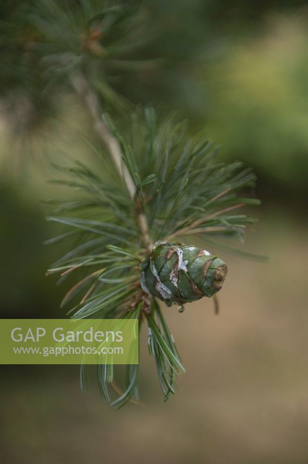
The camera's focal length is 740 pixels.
The camera is separated from the green pine cone at (181, 273) by forty-eight centimetres.
The depth at the surface at (180, 274) is forty-eight centimetres.
The surface at (128, 201) is at a depth of fifty-nine centimetres.
